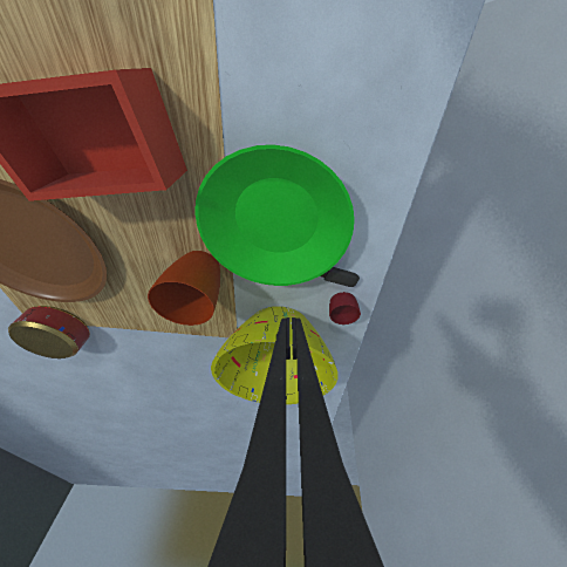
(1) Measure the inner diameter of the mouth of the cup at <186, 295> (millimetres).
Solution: Approximately 62 mm.
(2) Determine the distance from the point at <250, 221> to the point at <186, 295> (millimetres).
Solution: Approximately 119 mm.
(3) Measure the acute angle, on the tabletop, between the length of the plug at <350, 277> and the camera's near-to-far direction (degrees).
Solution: Approximately 78°.
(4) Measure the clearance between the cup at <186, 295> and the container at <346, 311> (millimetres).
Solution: Approximately 134 mm.
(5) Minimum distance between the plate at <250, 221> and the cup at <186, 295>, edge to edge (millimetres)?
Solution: Approximately 11 mm.
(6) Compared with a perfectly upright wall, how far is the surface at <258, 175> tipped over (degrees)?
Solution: Approximately 63°.
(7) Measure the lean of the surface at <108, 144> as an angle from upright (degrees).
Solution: Approximately 90°.
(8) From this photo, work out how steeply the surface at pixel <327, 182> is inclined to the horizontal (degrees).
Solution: Approximately 34°.
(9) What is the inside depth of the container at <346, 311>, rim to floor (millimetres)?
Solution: Approximately 17 mm.
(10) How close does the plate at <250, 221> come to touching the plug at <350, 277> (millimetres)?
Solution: Approximately 15 mm.
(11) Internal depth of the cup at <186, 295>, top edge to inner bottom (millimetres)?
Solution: Approximately 58 mm.
